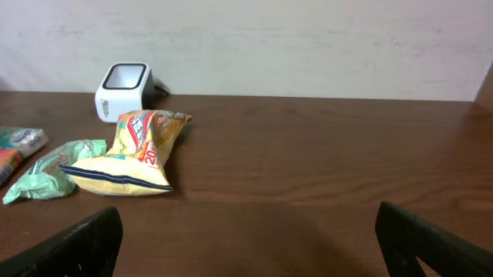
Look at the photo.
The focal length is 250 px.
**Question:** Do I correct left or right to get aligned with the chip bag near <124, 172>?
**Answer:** left

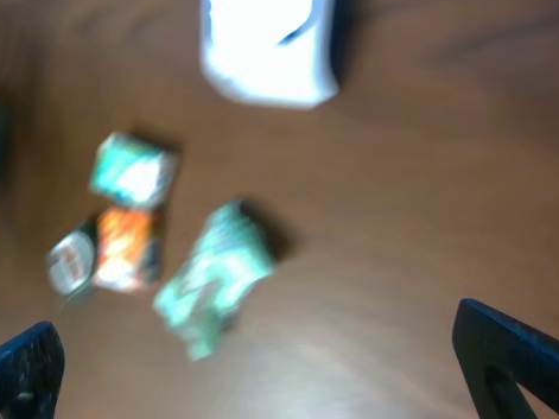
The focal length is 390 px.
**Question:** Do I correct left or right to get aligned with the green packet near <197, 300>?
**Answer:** left

